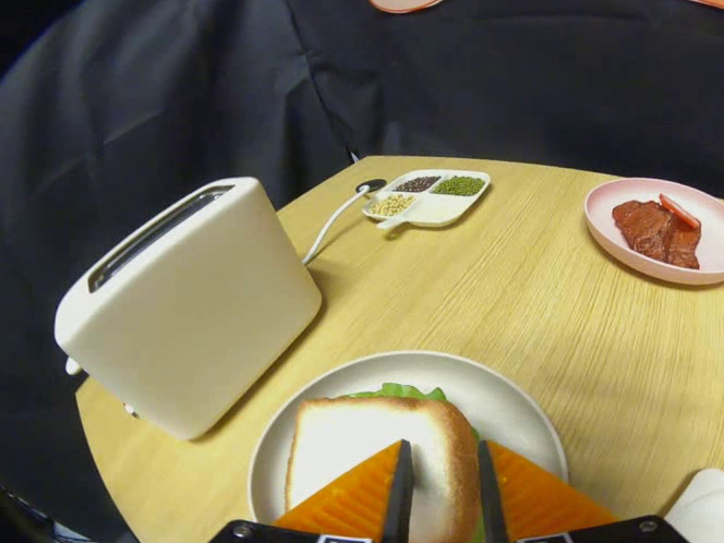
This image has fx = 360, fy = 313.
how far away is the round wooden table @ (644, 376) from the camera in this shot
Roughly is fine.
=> around 7 in
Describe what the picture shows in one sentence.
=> A gripper with orange fingers is over a sandwich on a plate, on a wooden table that also holds a white toaster, a divided dish of beans and a pink plate of meat-like food.
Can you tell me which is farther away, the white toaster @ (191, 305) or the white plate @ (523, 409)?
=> the white toaster
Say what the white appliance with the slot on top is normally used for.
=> Toasting bread
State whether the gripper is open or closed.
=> Open, at least partly
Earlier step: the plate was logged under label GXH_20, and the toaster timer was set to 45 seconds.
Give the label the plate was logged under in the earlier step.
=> GXH_20
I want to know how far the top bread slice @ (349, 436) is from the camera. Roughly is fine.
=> around 6 in
